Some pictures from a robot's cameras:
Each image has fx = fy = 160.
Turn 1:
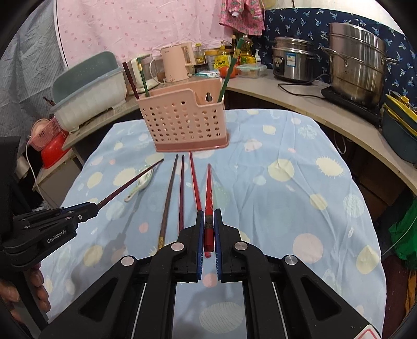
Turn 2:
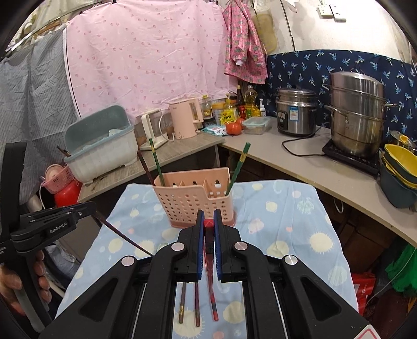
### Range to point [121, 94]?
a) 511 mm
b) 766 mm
b

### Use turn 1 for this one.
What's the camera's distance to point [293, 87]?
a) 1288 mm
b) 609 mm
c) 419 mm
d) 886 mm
b

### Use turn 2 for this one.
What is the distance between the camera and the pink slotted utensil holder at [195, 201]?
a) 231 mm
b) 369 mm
b

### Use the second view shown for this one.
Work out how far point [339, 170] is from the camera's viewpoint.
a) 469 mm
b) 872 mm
a

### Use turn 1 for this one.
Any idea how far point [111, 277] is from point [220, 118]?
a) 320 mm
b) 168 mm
a

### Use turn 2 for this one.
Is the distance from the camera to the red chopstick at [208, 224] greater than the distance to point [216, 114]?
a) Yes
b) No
b

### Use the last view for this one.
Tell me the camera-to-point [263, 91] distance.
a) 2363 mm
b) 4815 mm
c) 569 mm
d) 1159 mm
d

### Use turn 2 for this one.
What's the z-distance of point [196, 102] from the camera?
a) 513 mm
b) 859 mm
b

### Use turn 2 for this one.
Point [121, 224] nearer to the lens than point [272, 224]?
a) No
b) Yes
a

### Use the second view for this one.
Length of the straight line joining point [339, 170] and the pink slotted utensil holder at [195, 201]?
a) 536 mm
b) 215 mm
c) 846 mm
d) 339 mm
a

